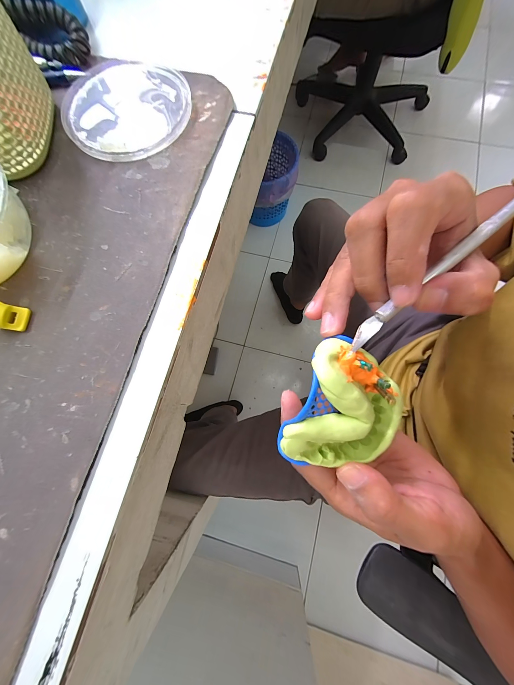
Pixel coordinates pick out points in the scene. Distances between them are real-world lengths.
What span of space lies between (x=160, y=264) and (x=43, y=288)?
82 mm

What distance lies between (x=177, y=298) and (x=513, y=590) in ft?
1.05

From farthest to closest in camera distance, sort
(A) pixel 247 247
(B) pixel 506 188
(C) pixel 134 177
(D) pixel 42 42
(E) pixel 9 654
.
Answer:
1. (A) pixel 247 247
2. (B) pixel 506 188
3. (D) pixel 42 42
4. (C) pixel 134 177
5. (E) pixel 9 654

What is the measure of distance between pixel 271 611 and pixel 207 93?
93.9 cm

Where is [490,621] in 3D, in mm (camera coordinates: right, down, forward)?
(174, 209, 185)

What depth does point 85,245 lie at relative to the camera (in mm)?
179

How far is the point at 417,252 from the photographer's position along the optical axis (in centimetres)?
11.0

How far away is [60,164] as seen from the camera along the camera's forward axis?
198 millimetres

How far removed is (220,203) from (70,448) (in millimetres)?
192

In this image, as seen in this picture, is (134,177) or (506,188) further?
(506,188)

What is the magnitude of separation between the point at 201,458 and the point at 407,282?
1.340 ft

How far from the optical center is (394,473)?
17.4cm

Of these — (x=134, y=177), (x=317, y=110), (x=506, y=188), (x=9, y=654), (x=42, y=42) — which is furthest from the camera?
(x=317, y=110)

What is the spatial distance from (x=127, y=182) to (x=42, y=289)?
10.2 centimetres

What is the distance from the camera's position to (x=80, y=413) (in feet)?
0.50

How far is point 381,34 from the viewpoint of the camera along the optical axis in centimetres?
76.6

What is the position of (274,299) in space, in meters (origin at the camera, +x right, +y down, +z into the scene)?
(0.070, -0.173, 0.998)

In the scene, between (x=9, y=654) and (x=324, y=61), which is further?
(x=324, y=61)

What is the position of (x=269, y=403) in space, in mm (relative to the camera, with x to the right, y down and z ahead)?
(48, 227, 913)

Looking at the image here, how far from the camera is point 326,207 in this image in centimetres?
53.3

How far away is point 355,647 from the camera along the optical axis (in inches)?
27.96

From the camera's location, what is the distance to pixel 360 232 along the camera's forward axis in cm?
12.2
